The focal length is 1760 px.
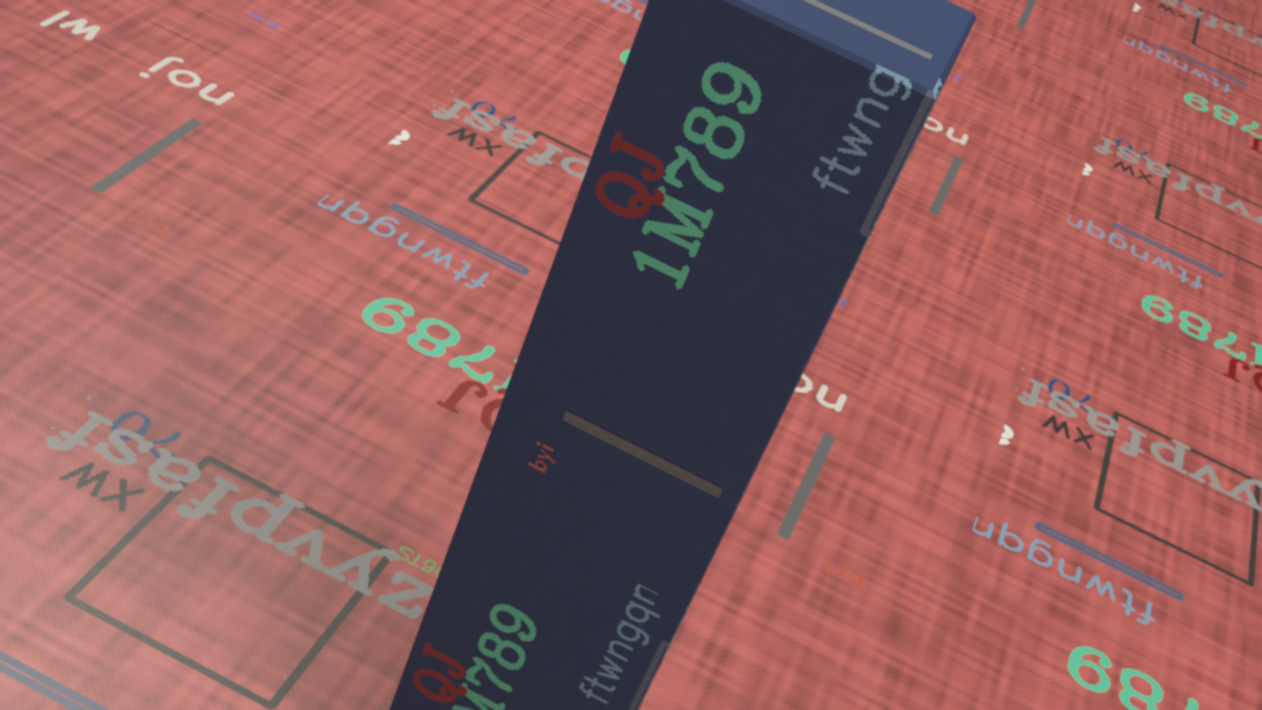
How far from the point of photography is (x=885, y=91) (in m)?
0.26

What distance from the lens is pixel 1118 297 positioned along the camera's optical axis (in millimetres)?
646

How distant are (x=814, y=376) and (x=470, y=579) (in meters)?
0.23

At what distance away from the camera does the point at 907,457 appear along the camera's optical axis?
0.52m

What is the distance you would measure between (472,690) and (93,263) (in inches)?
7.65

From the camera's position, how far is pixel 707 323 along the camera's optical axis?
0.28 m

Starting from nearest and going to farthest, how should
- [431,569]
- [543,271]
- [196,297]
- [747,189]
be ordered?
[747,189]
[431,569]
[196,297]
[543,271]

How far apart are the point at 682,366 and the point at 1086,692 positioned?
0.741 feet

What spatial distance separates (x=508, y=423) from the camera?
12.07 inches

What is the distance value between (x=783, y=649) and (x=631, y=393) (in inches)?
6.47

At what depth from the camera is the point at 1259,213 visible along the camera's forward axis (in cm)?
74.8

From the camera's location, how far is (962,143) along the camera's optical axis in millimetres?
707

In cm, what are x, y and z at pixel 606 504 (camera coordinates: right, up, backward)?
(-0.4, -2.6, -30.8)

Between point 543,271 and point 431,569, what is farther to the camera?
point 543,271

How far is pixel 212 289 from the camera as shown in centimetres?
47.9

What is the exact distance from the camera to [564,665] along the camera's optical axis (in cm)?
33.0

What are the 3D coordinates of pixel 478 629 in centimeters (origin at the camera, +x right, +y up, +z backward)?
(-2.9, -5.2, -33.3)

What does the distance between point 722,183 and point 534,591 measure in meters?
0.09

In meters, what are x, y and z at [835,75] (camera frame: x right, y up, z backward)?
(0.030, 0.041, -0.256)

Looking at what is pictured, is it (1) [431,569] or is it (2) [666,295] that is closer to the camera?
(2) [666,295]

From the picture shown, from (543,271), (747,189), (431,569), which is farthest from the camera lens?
(543,271)

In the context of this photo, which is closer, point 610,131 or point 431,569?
point 610,131

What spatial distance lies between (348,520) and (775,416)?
169 millimetres
